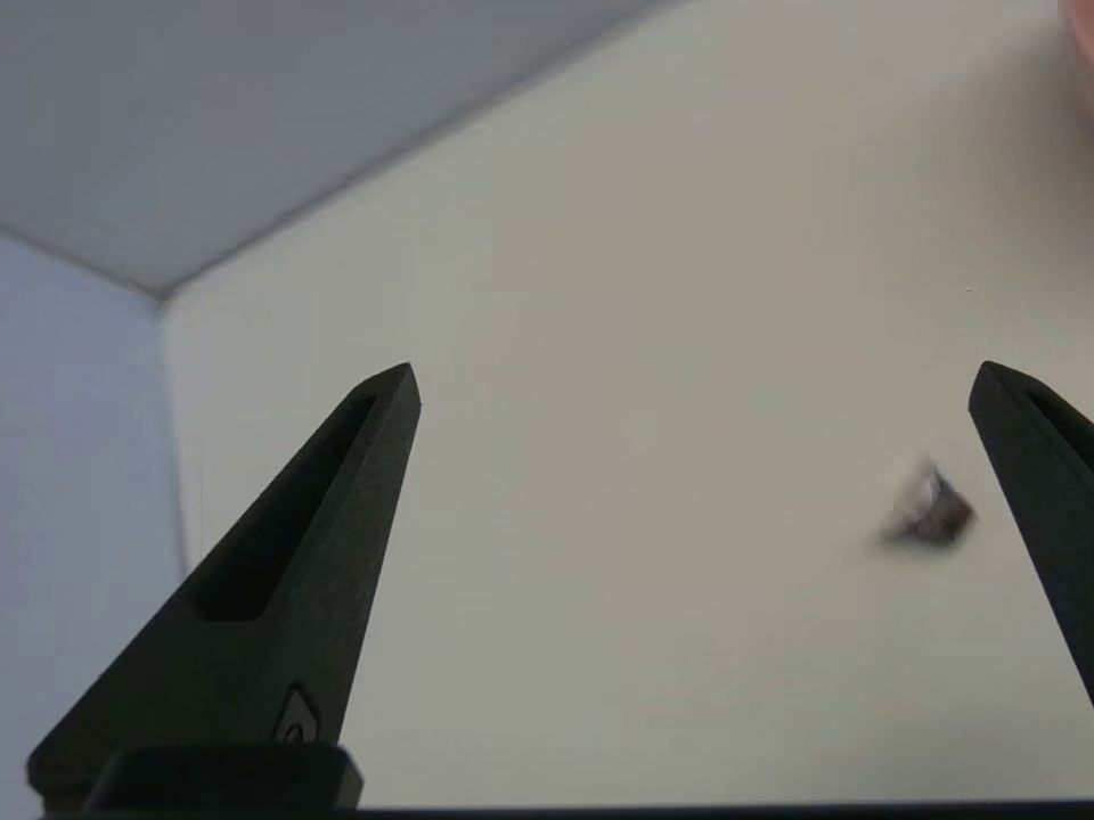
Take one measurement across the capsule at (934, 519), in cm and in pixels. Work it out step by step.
Actual span ≈ 2.9 cm
Endpoints: (898, 496), (960, 536)
Span in the image = √((960 − 898)² + (536 − 496)²) = 74 px
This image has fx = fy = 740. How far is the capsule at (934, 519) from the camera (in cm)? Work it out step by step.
Distance = focal length × actual span / span in the image = 740 × 2.9 / 74 = 29.0 cm
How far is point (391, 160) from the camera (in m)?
0.45
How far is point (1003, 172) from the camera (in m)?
0.33
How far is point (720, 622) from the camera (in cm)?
32.2
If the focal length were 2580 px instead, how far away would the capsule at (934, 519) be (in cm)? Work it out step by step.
Distance = focal length × actual span / span in the image = 2580 × 2.9 / 74 = 101.1 cm
